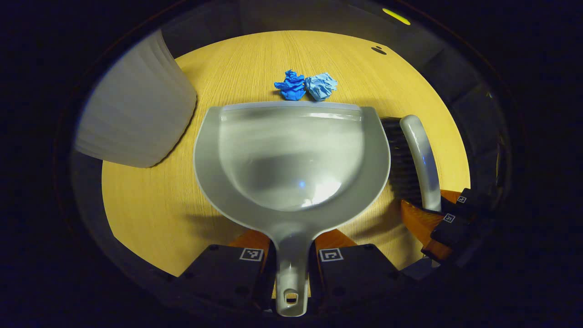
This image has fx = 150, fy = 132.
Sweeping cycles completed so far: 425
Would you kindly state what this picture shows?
The picture shows a grey dustpan on a round wooden table, with two crumpled blue pieces of material, a dark-bristled brush and a whitish object nearby.
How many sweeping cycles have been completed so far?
So far, 425 sweeping cycles have been completed.
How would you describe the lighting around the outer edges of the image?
Very dark, almost black.
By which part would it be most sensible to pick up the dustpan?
By its handle.
Camera-to-grey dustpan seen at column 291, row 159 range (inches)?
~6.4 inches
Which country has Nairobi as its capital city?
Kenya.
